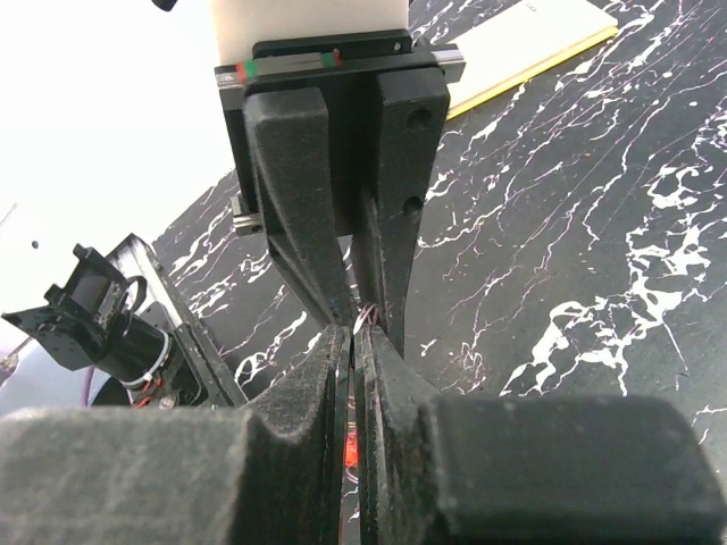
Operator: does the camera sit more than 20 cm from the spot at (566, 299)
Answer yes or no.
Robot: Yes.
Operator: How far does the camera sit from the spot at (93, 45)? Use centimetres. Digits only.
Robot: 58
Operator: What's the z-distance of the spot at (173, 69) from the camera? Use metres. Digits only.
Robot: 0.64
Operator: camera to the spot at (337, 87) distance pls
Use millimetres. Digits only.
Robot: 132
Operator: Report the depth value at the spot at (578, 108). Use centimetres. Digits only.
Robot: 40
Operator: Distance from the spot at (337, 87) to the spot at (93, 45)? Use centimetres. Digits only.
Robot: 62
